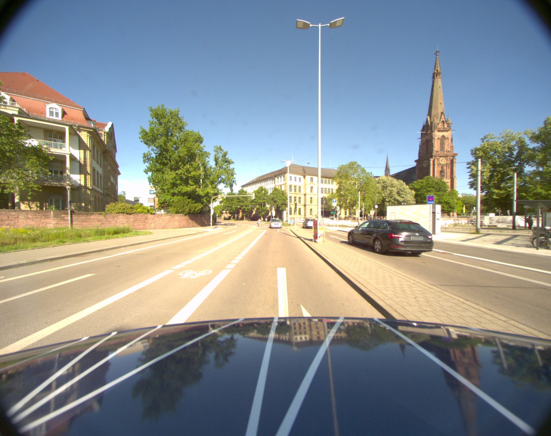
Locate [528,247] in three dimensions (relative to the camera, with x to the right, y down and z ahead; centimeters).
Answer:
(1438, 157, 1105)

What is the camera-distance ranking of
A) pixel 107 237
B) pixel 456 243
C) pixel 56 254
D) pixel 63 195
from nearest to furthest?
pixel 56 254 < pixel 456 243 < pixel 107 237 < pixel 63 195

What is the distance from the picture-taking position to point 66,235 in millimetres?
12977

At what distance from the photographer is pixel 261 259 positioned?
7.87 metres

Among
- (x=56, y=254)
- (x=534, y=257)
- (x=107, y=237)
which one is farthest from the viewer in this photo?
(x=107, y=237)

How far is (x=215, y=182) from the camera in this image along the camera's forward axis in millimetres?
35695

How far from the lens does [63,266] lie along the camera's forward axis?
24.7 feet

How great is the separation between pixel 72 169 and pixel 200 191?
18535 millimetres

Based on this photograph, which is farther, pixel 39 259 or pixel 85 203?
pixel 85 203

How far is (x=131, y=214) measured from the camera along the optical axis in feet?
79.3

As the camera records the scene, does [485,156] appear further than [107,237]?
Yes

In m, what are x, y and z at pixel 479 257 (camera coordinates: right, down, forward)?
(8.74, 1.62, 8.35)

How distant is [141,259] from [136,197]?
286ft

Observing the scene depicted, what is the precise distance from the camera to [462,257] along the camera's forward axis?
28.0 feet

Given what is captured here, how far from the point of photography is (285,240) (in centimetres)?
1455

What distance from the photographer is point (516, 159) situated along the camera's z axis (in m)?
40.7

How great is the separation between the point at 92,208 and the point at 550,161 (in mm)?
76577

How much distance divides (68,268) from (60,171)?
38.2 metres

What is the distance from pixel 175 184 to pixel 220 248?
25824mm

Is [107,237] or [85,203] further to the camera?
[85,203]

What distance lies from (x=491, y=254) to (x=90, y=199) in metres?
44.7

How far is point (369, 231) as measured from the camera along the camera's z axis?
29.5 feet

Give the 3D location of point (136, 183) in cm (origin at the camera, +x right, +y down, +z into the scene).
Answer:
(-5451, -1420, 7516)
